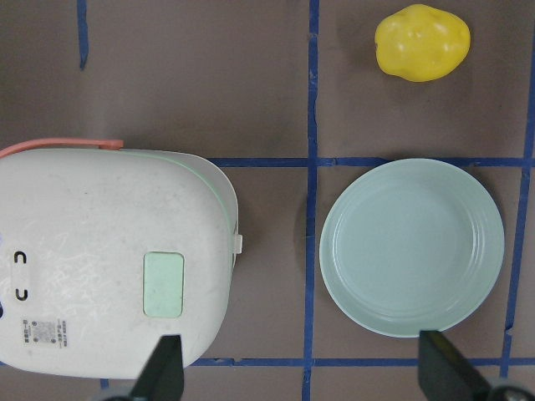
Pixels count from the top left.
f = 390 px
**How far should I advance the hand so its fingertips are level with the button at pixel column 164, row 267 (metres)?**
About 0.096 metres.

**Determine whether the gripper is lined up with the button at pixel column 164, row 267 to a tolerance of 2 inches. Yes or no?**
no

